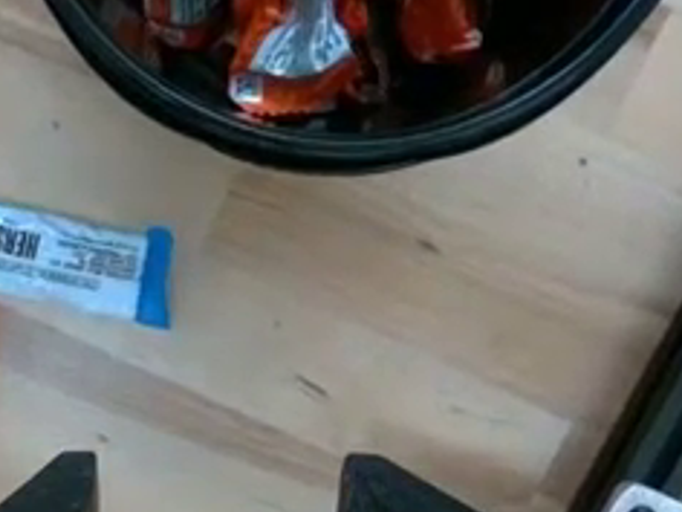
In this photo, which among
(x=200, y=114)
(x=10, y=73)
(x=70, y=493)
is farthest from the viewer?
(x=10, y=73)

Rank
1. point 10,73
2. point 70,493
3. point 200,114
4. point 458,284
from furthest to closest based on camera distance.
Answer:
point 458,284 → point 10,73 → point 200,114 → point 70,493

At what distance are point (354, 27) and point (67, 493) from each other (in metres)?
0.19

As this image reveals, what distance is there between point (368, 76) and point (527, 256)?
0.278 ft

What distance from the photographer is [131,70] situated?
7.80 inches

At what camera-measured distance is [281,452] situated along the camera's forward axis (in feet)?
1.06

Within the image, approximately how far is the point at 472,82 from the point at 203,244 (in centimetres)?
10.0

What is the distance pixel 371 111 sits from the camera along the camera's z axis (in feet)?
0.95

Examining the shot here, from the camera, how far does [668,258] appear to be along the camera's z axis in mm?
334

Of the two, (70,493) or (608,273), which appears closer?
(70,493)

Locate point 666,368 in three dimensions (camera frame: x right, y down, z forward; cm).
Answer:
(10.4, 3.8, 33.1)

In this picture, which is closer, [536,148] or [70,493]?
[70,493]

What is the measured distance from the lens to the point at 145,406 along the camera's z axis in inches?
12.39

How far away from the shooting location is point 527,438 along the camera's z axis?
33.3 cm

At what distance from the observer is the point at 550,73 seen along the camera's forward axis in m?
0.22

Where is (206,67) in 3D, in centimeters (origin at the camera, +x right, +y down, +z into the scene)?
(-4.1, -5.6, 28.4)

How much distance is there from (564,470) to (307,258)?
0.11m

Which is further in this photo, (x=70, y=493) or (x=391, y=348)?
(x=391, y=348)

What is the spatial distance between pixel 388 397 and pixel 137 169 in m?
0.11

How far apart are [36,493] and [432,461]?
9.95 inches

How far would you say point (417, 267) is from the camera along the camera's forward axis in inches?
12.75

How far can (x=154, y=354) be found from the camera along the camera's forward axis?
0.31 meters

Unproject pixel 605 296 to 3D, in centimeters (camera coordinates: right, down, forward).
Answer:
(8.5, 1.4, 33.2)
